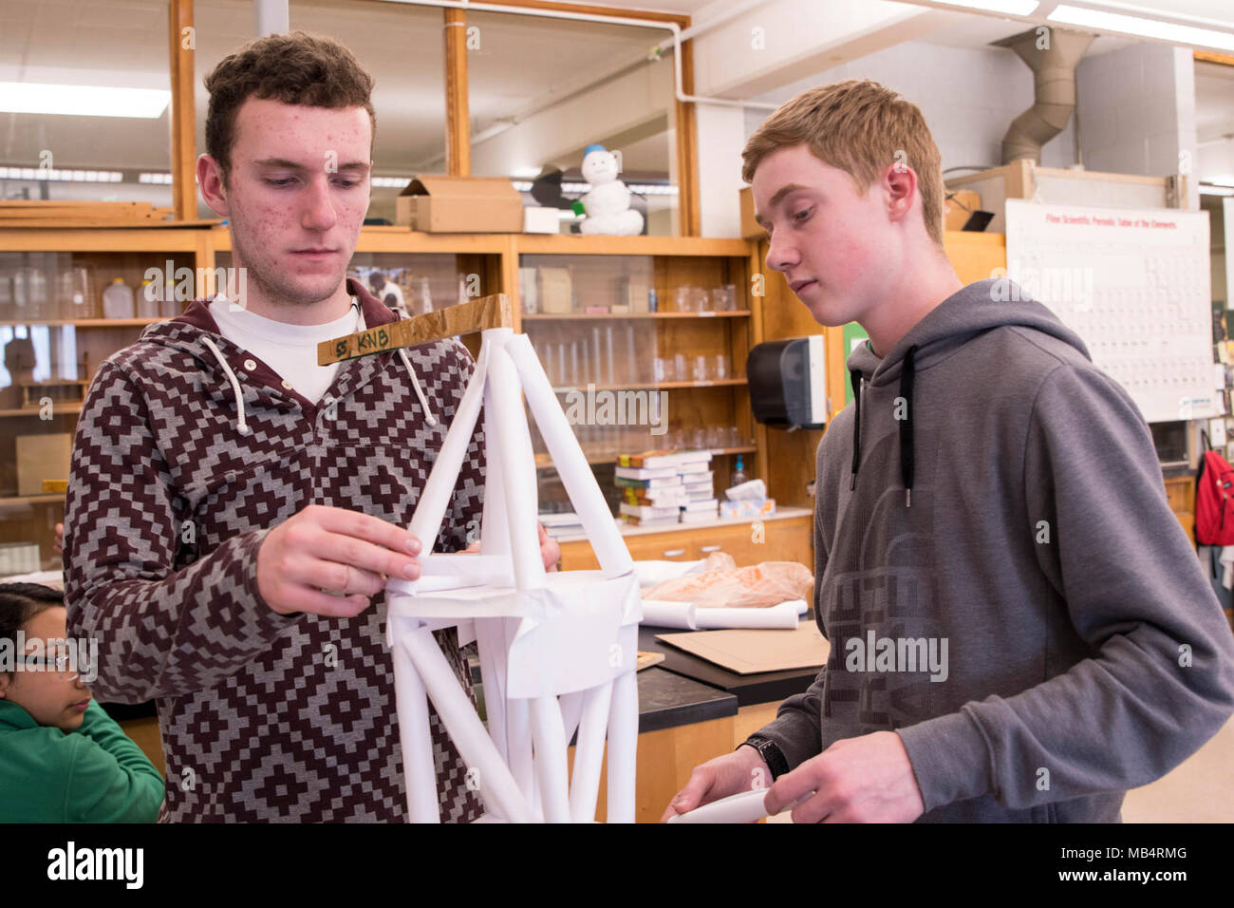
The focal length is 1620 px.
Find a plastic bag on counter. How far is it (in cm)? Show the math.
Location: (738, 584)
Edge pixels: (643, 592), (813, 579)
Span in pixels = sqrt((813 - 643)**2 + (592 - 579)**2) = 170 px
True span ~ 36.8 cm
Depth = focal length * true span / span in pixels = 1620 * 36.8 / 170 = 350.7 cm
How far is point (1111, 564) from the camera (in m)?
2.20
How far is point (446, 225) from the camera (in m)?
4.84
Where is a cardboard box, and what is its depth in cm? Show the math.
Location: (460, 205)
Edge pixels: (396, 202), (522, 208)
Span in pixels = sqrt((522 - 396)**2 + (208 - 202)**2) = 126 px
True span ~ 38.0 cm
Depth = focal length * true span / span in pixels = 1620 * 38.0 / 126 = 488.6 cm
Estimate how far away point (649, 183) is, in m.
5.63
